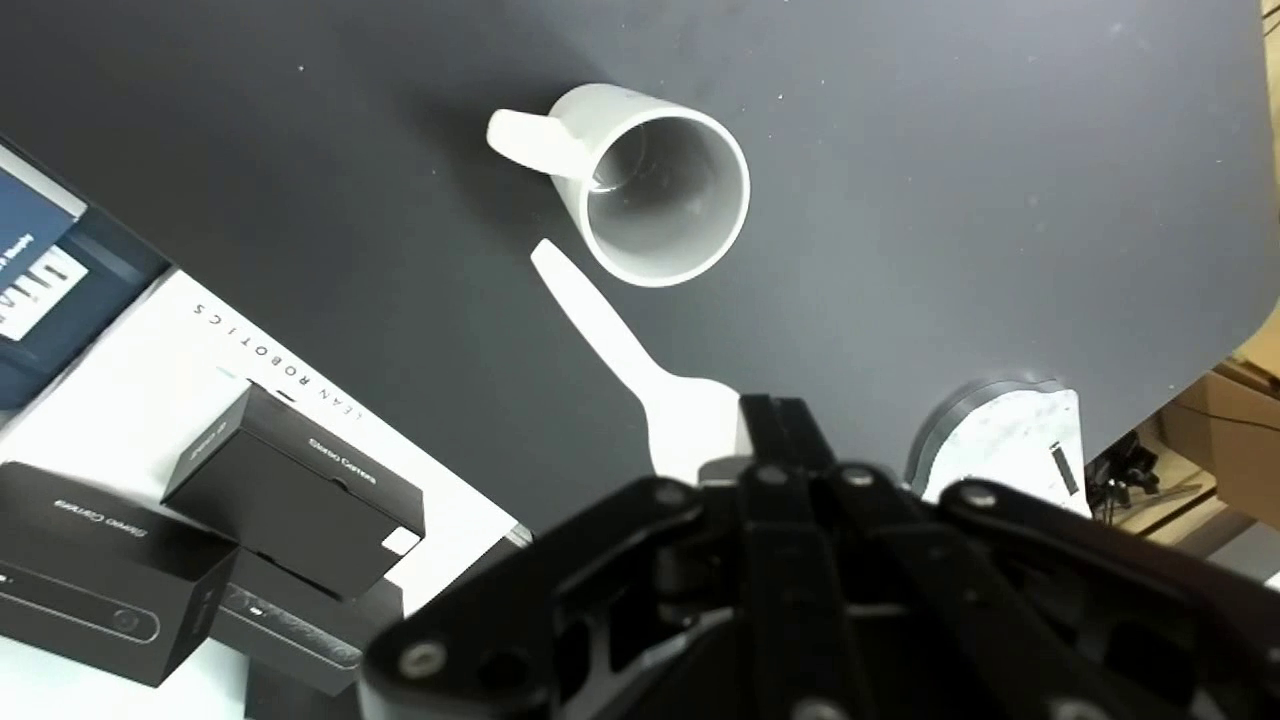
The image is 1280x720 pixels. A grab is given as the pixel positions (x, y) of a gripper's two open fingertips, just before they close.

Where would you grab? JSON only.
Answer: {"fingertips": [[544, 199], [649, 90]]}

